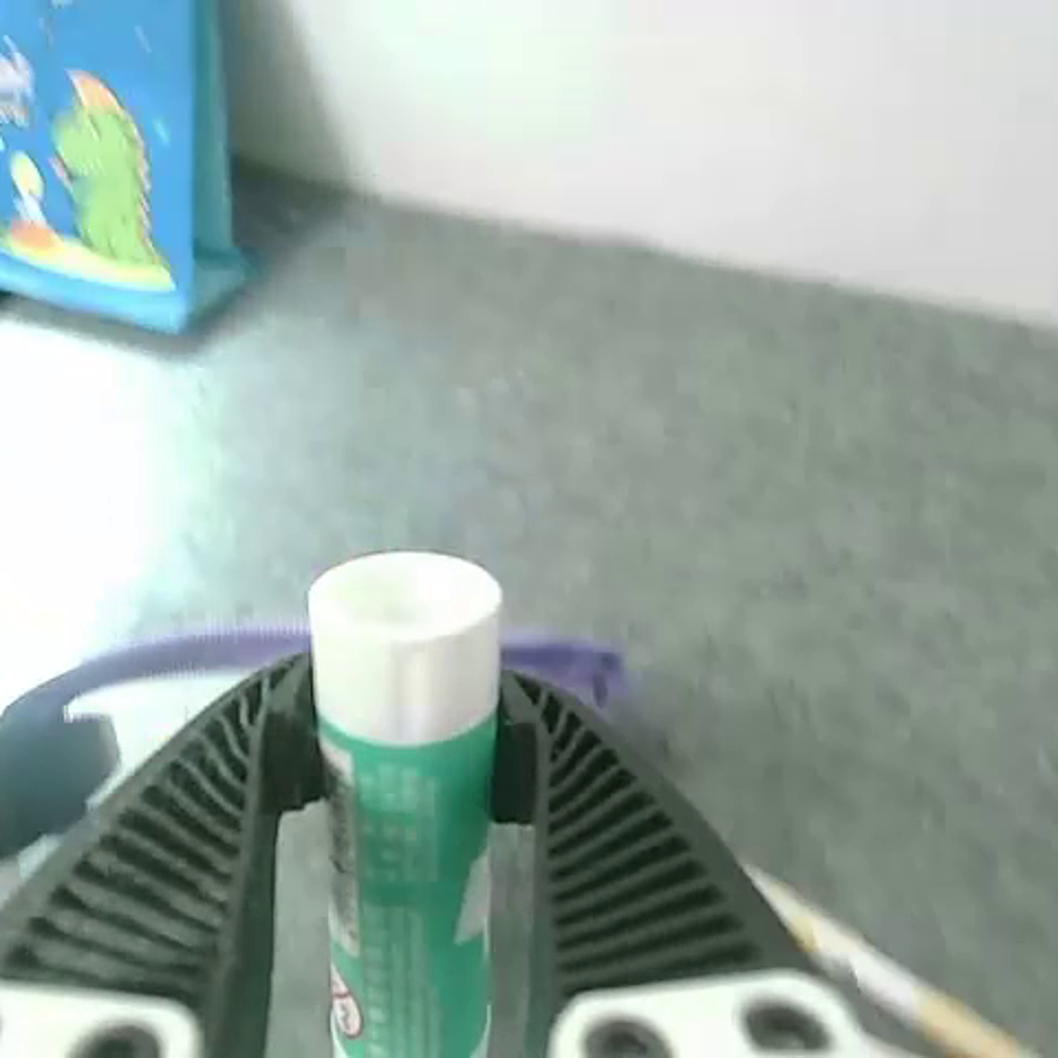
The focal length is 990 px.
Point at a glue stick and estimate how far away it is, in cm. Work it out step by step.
Location: (402, 772)
Edge pixels: (329, 804), (490, 804)
Apparent size = 490 - 329 = 161 px
Real size: about 2.0 cm
Depth = focal length * real size / apparent size = 990 * 2.0 / 161 = 12.3 cm
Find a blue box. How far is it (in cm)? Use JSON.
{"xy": [95, 155], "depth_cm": 59.2}
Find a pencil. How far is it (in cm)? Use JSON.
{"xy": [871, 970], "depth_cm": 31.4}
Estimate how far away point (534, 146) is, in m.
0.55
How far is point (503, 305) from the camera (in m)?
0.56
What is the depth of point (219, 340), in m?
0.60
